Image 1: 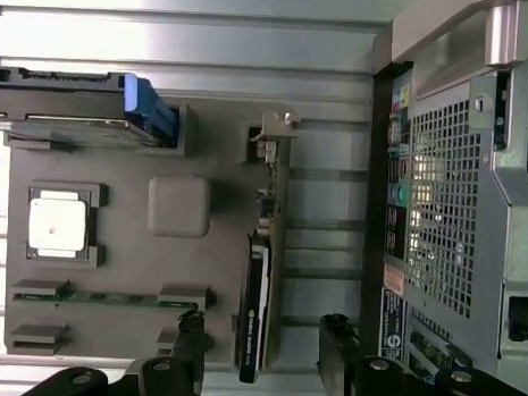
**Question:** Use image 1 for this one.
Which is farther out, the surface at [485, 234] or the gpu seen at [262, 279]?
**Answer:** the gpu seen at [262, 279]

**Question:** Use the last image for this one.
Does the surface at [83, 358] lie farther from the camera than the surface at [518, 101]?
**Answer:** yes

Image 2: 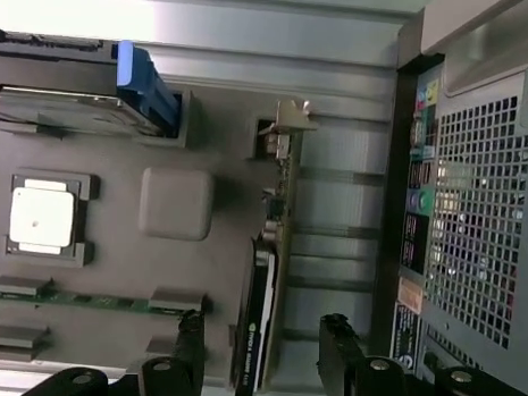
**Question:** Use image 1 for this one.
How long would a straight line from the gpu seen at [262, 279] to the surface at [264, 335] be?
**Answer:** 3.6 centimetres

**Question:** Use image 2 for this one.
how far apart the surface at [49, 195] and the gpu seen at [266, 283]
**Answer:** 16.1 centimetres

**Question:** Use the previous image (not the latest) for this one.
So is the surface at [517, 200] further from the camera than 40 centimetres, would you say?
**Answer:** no

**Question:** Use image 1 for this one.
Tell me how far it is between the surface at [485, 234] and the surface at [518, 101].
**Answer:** 6.3 centimetres

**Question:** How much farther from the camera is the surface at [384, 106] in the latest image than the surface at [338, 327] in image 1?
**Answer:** 18.9 centimetres

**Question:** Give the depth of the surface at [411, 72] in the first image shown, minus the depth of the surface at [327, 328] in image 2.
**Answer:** 17.0 centimetres

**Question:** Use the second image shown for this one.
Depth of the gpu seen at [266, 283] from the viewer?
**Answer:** 24.8 centimetres

